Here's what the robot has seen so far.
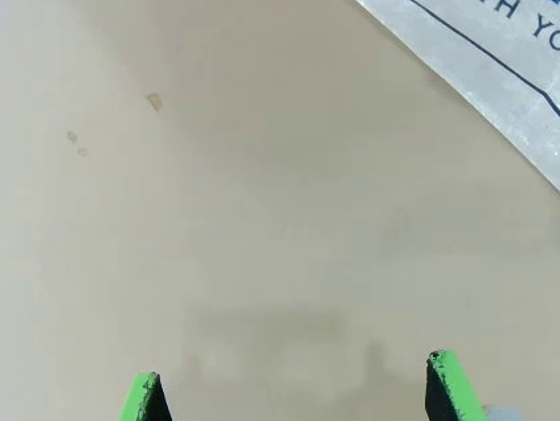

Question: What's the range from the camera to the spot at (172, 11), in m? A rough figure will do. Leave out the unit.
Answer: 0.29

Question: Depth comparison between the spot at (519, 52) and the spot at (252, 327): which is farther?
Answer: spot at (252, 327)

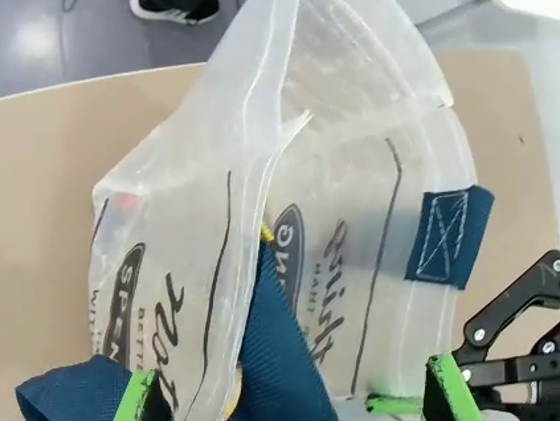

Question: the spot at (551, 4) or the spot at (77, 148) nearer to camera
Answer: spot at (77, 148)

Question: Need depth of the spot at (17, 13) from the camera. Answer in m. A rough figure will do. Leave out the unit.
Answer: 1.13

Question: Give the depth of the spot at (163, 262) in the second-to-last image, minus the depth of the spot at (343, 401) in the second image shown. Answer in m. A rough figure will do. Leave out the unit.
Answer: 0.05

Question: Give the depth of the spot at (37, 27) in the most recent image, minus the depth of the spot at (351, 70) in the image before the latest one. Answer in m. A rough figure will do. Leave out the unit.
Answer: 0.89

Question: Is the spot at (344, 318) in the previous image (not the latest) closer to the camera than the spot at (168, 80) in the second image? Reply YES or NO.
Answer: YES

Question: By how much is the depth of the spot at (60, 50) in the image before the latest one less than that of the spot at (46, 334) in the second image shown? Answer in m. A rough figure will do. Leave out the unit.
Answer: 0.05

